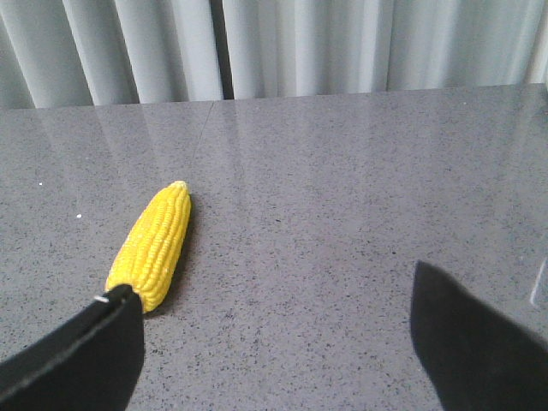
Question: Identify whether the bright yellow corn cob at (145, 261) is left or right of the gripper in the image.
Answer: left

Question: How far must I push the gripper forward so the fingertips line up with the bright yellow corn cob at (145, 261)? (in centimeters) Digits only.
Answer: 21.2

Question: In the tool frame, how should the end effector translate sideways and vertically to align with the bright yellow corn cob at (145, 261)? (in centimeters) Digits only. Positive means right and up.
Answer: -10.9, -10.5

